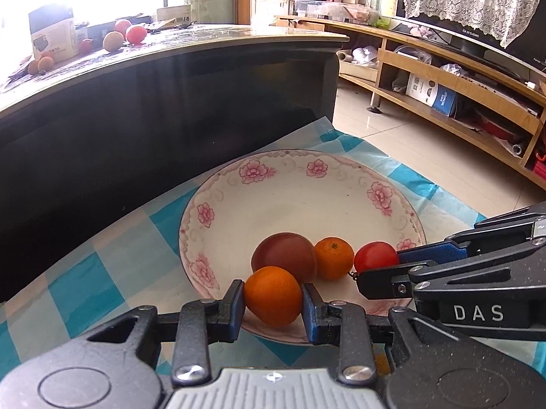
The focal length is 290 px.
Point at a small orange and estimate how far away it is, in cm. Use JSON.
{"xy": [334, 258], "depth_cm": 18.7}
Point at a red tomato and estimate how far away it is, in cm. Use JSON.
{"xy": [375, 257], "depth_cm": 16.8}
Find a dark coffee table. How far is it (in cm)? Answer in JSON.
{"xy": [156, 83], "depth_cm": 19.4}
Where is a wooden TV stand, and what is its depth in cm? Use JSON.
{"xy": [462, 83], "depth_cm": 74.4}
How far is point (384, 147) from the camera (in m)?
0.934
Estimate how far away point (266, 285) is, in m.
0.137
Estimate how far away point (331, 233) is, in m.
0.229
